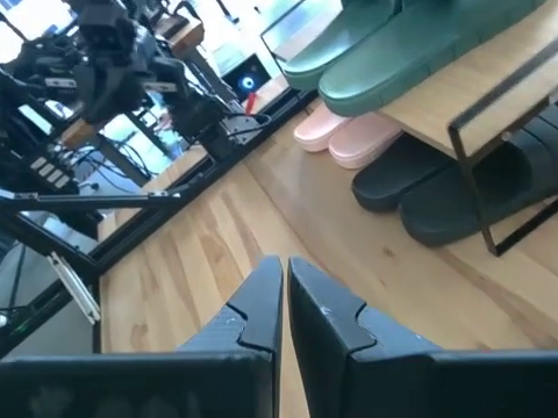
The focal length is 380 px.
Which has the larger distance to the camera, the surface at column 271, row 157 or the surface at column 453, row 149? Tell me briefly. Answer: Probably the surface at column 271, row 157.
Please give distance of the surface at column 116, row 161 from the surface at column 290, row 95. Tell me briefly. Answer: I get 1202 mm.
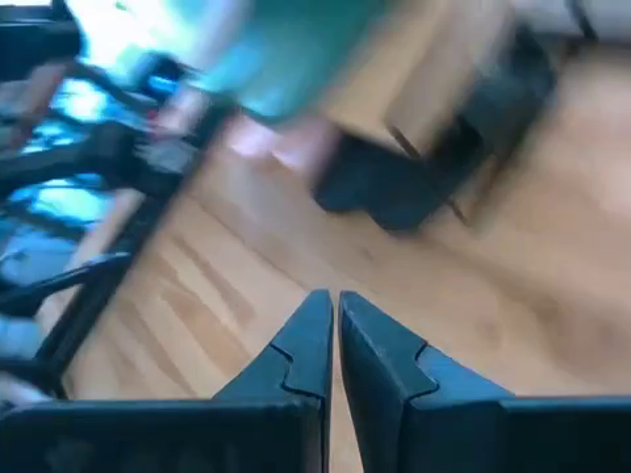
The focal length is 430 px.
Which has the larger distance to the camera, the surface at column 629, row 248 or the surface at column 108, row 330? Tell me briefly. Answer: Probably the surface at column 108, row 330.
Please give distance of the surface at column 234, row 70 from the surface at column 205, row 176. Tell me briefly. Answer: I get 296 mm.
